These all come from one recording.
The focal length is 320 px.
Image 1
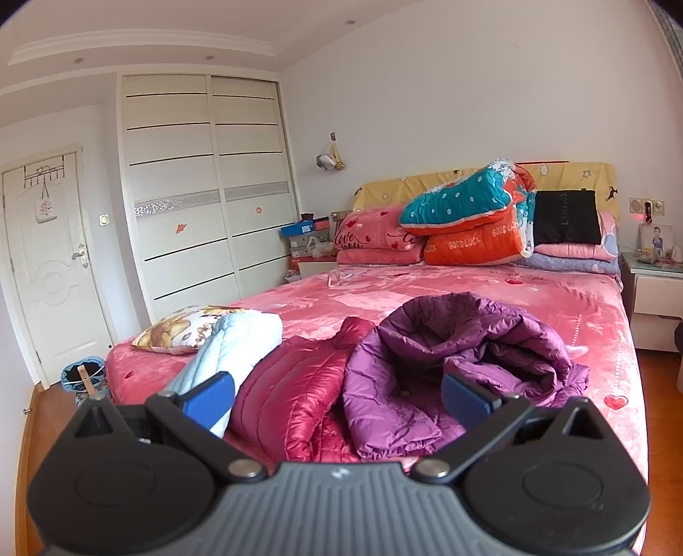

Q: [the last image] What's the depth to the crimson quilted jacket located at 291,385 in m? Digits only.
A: 0.47
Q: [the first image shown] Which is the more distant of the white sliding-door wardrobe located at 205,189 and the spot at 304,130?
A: spot at 304,130
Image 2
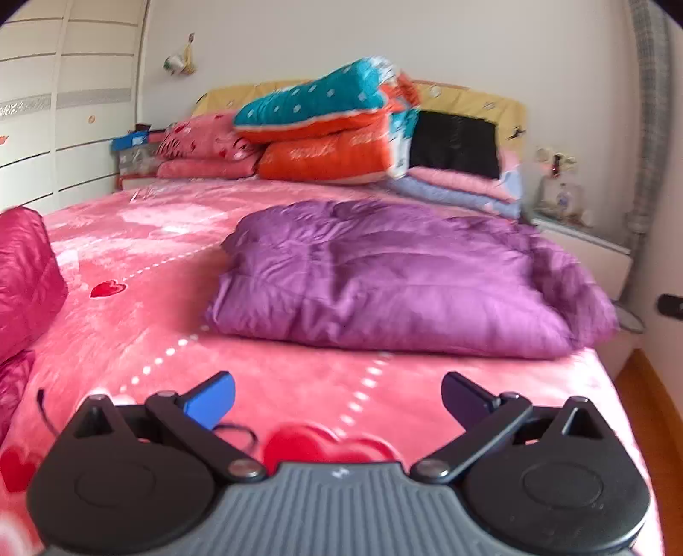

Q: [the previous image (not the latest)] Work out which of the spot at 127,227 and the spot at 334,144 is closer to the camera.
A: spot at 127,227
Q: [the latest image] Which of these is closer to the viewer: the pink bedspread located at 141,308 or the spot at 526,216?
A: pink bedspread located at 141,308
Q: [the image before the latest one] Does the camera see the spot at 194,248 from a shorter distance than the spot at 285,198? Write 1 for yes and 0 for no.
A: 1
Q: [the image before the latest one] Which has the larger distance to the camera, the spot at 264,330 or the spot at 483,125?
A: spot at 483,125
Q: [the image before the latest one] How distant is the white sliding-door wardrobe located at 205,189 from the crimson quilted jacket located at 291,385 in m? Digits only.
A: 2.25
